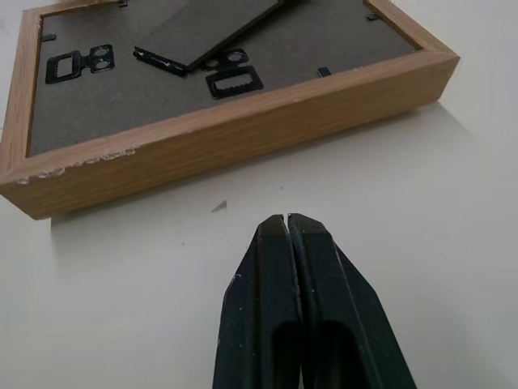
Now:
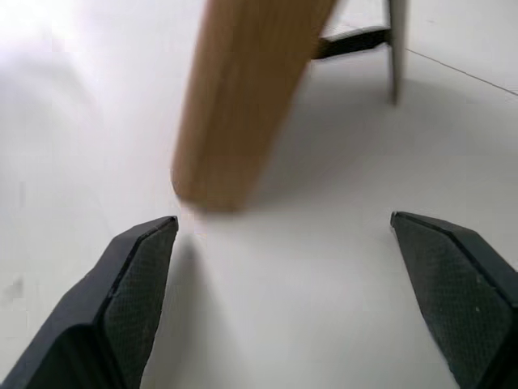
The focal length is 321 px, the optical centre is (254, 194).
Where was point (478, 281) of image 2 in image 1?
on the gripper
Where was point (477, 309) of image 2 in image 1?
on the gripper
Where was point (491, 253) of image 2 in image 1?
on the gripper
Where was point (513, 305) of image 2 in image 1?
on the gripper
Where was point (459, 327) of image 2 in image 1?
on the gripper
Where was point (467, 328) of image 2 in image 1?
on the gripper
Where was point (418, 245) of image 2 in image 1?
on the gripper
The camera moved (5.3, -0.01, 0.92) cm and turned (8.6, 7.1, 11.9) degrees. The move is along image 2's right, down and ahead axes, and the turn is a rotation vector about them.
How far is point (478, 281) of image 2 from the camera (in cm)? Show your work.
Match in image 1: it moves with the camera, so can't triangulate
Depth ≈ 6.4 cm
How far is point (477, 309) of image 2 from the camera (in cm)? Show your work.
Match in image 1: it moves with the camera, so can't triangulate
Depth ≈ 6.4 cm
